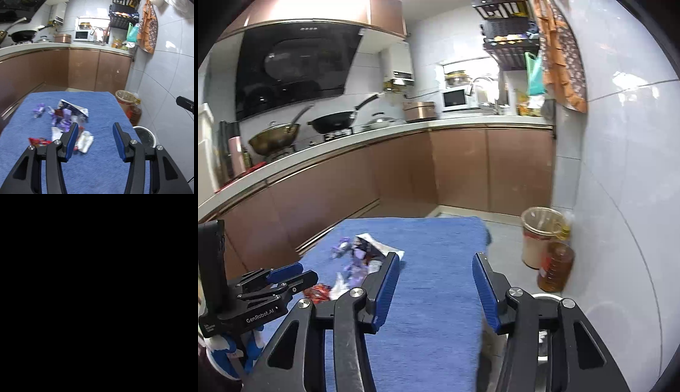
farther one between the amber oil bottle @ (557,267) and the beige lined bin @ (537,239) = beige lined bin
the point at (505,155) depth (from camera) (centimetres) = 113
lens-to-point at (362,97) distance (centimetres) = 134
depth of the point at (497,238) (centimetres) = 123
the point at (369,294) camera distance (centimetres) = 7
